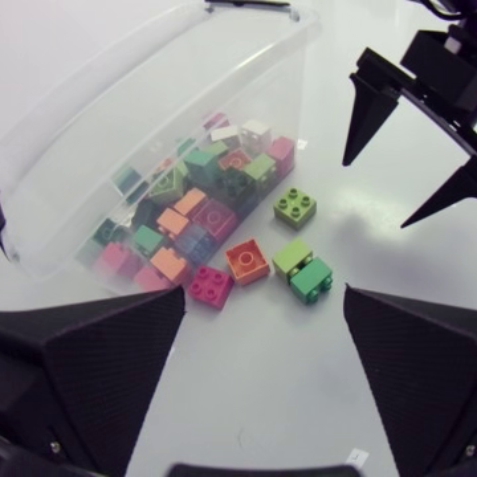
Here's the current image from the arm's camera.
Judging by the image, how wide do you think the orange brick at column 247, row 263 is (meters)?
Around 0.03 meters across.
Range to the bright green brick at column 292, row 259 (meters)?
Maybe 0.25 meters.
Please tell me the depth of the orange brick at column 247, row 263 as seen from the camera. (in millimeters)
I'd say 279 millimeters.
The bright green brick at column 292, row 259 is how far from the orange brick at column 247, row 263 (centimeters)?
approx 5 centimeters
